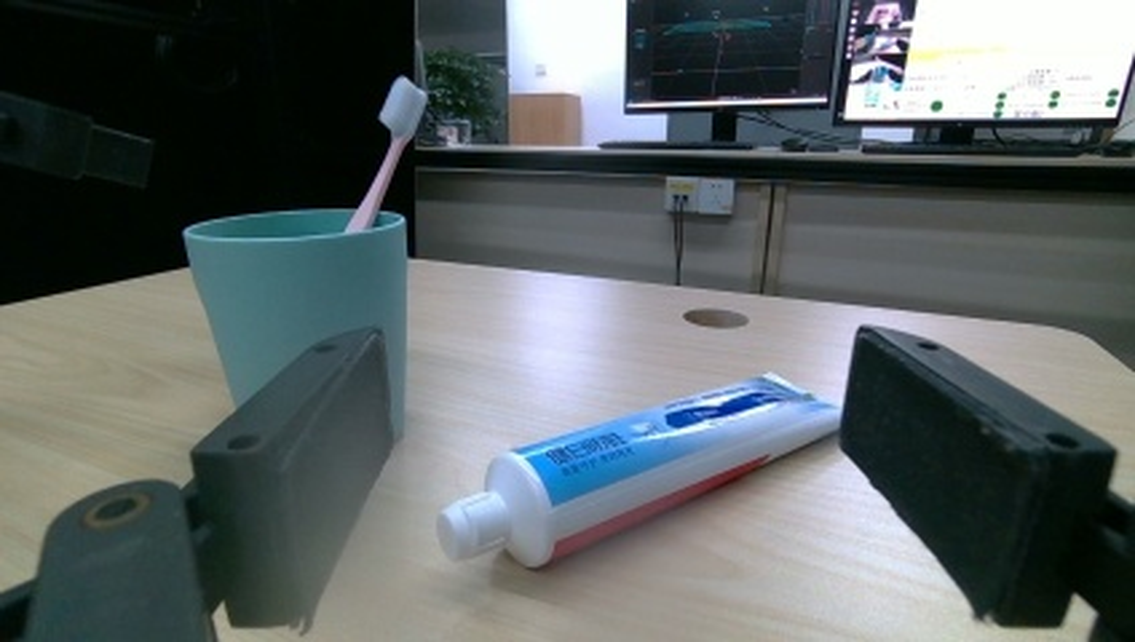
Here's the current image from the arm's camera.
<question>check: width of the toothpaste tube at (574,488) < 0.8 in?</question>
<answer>no</answer>
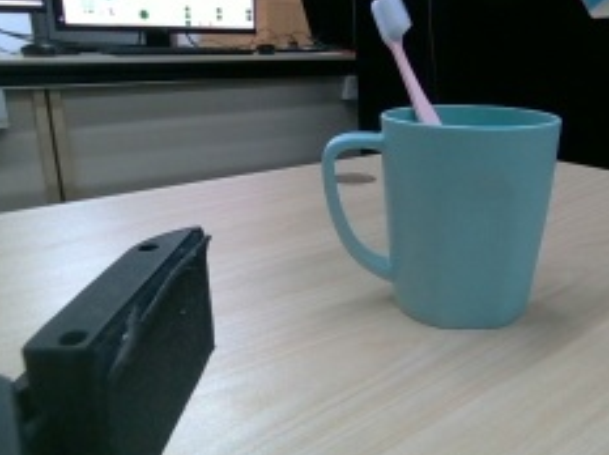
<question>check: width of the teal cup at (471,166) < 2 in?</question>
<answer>no</answer>
